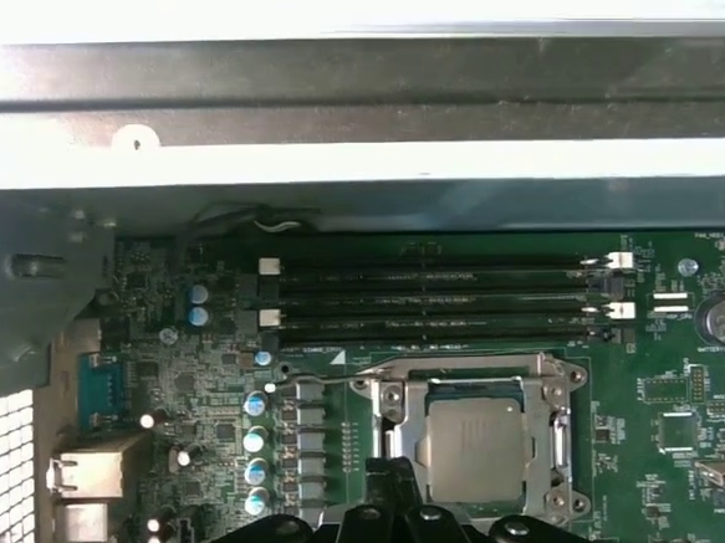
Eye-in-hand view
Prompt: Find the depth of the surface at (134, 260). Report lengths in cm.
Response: 21.0

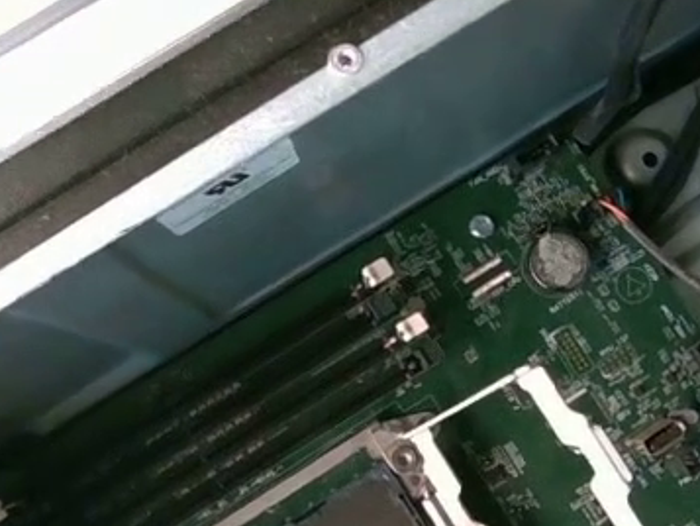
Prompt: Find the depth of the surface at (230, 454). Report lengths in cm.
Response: 25.1

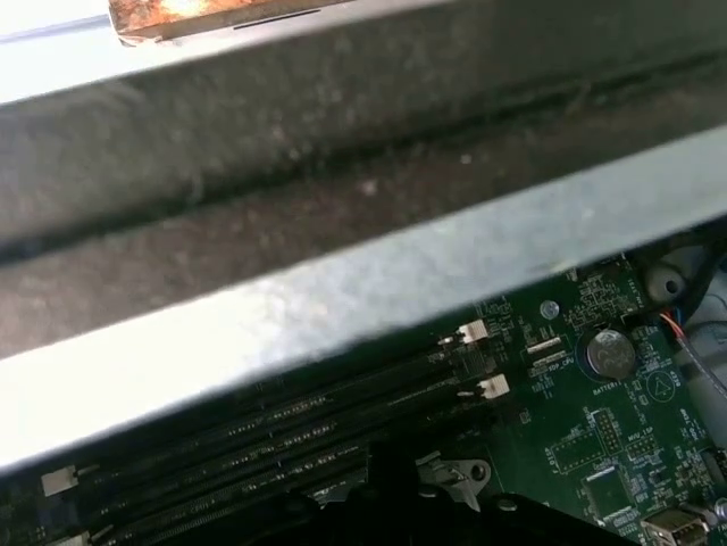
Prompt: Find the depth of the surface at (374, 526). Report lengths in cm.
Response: 9.1

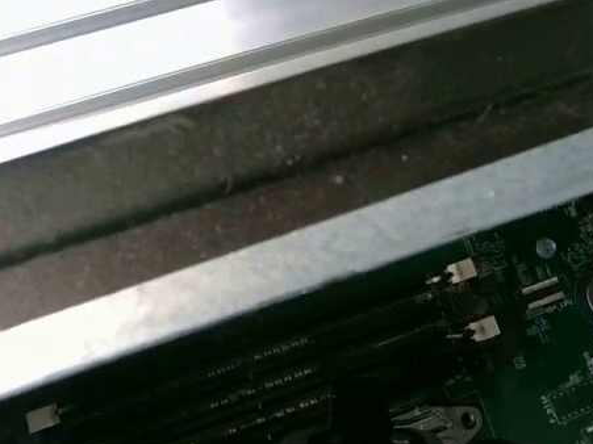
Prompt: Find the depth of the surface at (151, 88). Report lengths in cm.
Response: 23.1

